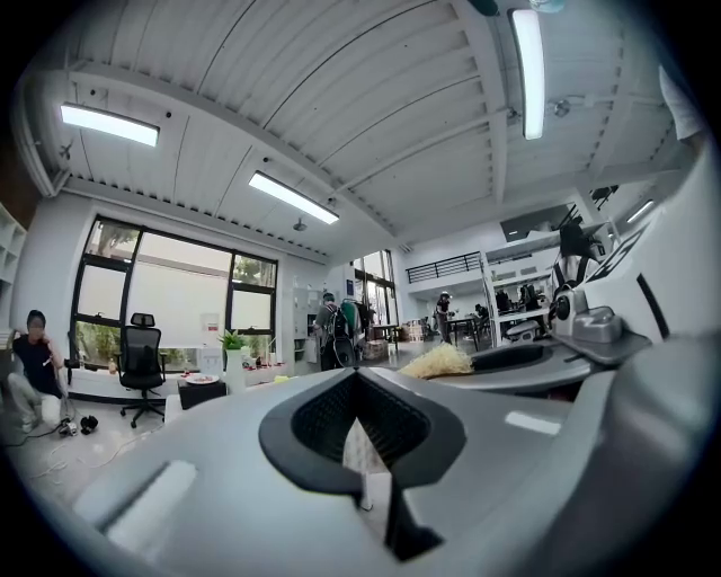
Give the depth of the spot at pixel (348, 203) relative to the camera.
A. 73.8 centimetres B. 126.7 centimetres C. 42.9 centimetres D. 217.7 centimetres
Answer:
D. 217.7 centimetres
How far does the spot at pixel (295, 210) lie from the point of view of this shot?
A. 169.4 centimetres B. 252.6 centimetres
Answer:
B. 252.6 centimetres
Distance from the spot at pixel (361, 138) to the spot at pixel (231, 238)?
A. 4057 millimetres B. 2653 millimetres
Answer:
B. 2653 millimetres
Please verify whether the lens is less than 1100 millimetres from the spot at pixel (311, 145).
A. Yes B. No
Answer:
B. No
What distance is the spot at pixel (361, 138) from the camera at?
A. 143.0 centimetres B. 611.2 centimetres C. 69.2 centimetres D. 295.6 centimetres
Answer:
A. 143.0 centimetres
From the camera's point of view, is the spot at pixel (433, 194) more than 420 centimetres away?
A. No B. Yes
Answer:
A. No
